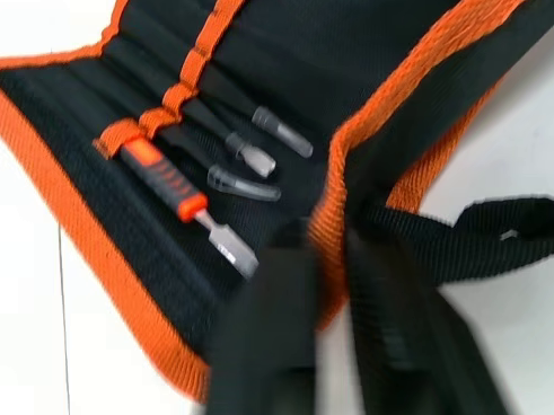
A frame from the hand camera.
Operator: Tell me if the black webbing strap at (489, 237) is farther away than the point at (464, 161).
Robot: no
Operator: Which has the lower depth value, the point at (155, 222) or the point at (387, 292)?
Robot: the point at (387, 292)
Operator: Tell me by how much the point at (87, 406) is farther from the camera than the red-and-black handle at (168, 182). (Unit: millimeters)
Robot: 25 millimetres
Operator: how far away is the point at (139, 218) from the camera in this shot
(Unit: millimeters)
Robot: 142 millimetres
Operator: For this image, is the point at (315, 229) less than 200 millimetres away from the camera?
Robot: yes
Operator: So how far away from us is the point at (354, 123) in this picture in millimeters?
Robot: 95 millimetres
